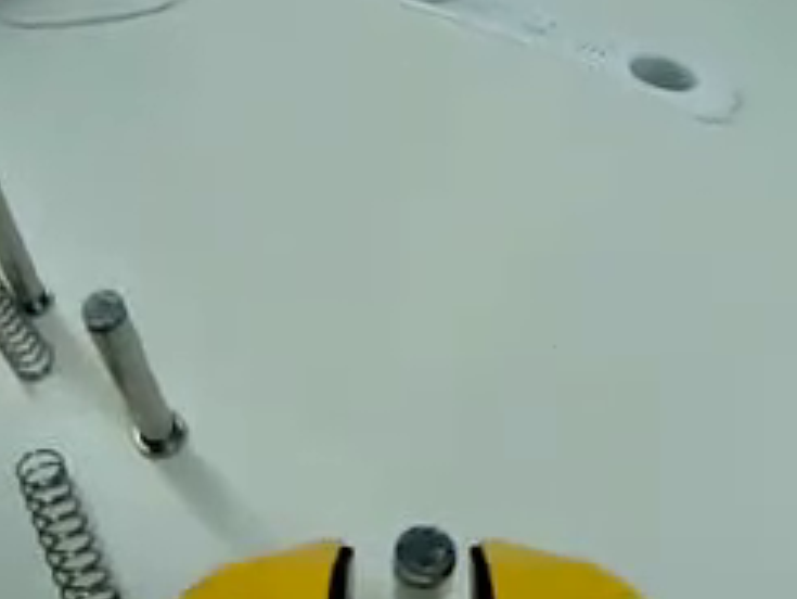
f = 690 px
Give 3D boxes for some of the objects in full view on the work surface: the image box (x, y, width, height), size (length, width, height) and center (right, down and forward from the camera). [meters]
- metal pin: [81, 290, 108, 169]; [0.014, 0.010, 0.057]; [-0.069, 0.025, 0.176] m

